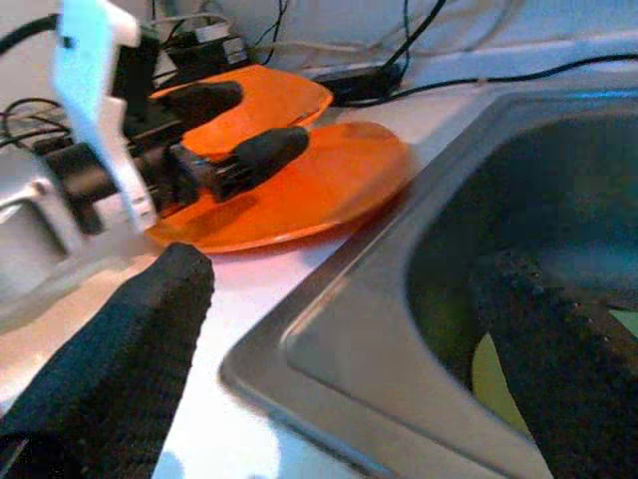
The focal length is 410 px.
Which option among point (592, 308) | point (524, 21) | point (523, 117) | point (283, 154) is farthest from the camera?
point (524, 21)

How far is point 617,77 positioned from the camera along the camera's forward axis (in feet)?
1.294

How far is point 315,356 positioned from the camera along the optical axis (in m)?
0.179

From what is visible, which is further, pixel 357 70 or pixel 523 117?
pixel 357 70

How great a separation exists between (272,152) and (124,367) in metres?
0.185

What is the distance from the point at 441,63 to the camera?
19.87 inches

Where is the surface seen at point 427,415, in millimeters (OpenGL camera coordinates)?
(39, -65, -145)

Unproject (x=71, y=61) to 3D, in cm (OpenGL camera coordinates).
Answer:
(-11.4, 8.0, -18.1)

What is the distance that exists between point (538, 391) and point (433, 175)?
25.1 centimetres

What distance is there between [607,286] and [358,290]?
11.98 inches

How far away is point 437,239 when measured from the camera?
0.871 feet

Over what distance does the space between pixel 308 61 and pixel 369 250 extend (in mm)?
483

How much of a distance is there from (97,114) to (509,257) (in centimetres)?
18.3

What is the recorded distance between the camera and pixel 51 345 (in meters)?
0.235

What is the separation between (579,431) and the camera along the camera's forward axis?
66 millimetres

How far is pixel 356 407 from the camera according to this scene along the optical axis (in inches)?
5.97

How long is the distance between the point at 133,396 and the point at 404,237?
204mm

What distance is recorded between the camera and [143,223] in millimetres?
221

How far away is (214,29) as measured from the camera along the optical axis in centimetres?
63.5

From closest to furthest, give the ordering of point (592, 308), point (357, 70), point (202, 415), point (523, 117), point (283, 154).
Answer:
1. point (592, 308)
2. point (202, 415)
3. point (283, 154)
4. point (523, 117)
5. point (357, 70)

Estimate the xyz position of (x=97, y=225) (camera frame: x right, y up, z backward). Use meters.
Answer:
(-0.118, 0.006, -0.211)

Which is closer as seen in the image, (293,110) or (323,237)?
(323,237)
